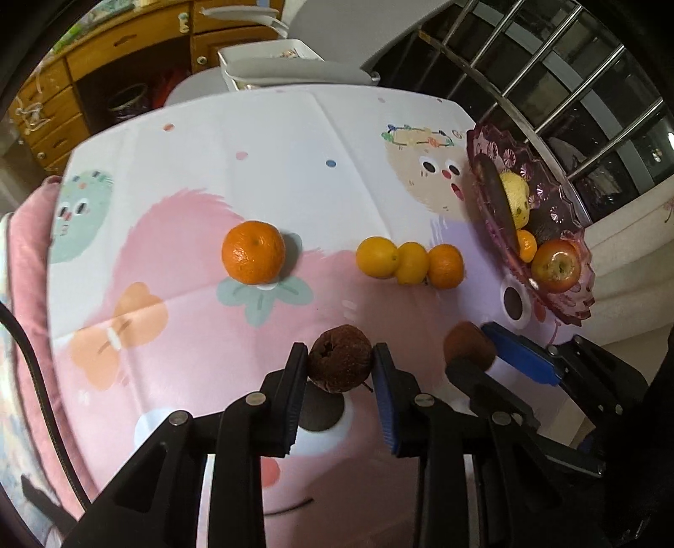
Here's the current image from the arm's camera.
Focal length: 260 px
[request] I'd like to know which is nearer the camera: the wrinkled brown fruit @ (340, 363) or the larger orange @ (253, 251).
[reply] wrinkled brown fruit
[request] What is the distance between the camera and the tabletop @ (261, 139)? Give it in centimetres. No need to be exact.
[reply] 23
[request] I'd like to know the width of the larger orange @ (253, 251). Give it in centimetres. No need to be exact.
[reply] 4
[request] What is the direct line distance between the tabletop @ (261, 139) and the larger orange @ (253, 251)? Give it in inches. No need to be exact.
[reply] 6
